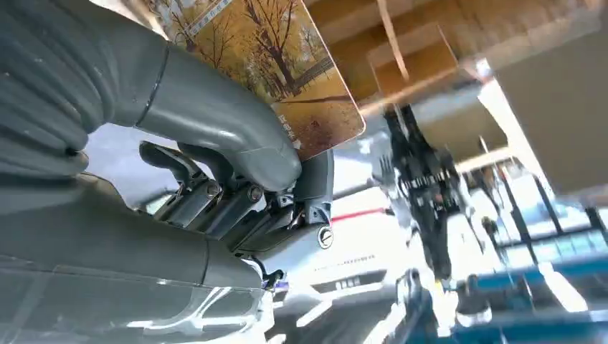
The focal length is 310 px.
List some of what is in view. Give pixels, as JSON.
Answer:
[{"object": "card", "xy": [286, 64]}]

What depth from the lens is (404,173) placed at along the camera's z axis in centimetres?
206.2

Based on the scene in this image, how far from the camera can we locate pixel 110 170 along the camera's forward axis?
9.289 feet
